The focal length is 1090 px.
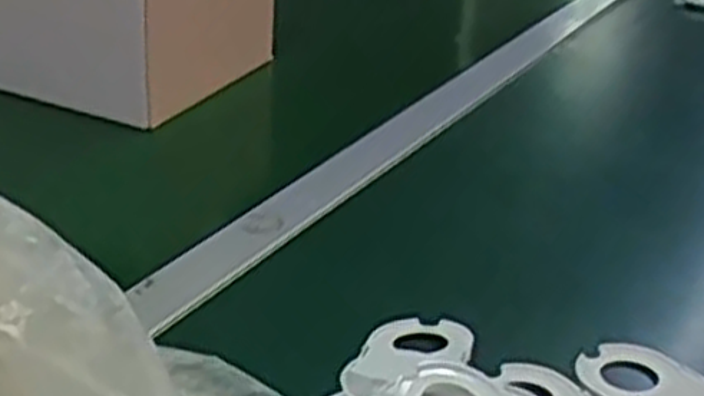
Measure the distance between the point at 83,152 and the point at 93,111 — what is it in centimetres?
3.3

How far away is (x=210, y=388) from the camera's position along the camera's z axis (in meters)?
0.493

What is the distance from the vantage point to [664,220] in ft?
2.439

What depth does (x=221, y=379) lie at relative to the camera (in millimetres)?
496

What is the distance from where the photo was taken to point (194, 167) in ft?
2.737

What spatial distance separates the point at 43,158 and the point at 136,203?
0.083 m

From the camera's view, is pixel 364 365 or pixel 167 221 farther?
pixel 167 221

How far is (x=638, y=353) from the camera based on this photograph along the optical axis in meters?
0.575

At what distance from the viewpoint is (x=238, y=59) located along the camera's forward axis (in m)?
0.873

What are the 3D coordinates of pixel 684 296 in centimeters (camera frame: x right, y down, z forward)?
(20.0, 5.9, 65.9)

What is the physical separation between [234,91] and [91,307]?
48.1 centimetres

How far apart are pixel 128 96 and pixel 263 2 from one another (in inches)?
6.16

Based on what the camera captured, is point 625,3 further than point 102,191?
Yes

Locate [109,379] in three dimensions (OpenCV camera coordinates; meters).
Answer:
(-0.090, 0.067, 0.407)

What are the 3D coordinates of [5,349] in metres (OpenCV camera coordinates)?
(-0.126, 0.055, 0.396)

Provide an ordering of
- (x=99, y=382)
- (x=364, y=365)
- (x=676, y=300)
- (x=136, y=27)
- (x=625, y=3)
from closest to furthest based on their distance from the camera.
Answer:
(x=99, y=382)
(x=364, y=365)
(x=676, y=300)
(x=136, y=27)
(x=625, y=3)

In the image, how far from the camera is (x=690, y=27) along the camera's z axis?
3.562 feet

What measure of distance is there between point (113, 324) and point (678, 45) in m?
0.762

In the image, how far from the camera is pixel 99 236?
0.840 meters

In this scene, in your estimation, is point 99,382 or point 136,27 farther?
point 136,27

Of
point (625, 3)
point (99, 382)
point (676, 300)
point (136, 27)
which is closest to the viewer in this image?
point (99, 382)

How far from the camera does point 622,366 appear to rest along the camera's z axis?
56.9cm

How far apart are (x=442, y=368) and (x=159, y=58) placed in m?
0.368
